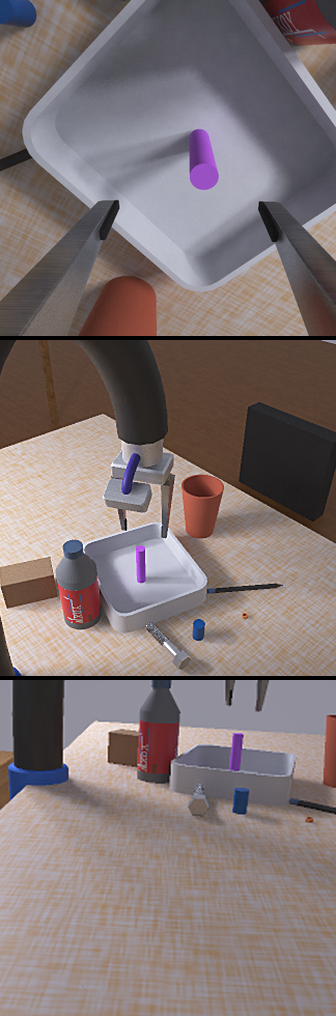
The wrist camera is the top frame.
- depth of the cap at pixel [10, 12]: 18.4 cm.
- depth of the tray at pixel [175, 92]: 22.3 cm.
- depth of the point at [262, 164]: 24.0 cm.
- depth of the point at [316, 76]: 21.4 cm.
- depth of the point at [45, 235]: 28.6 cm.
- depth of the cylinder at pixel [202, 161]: 16.4 cm.
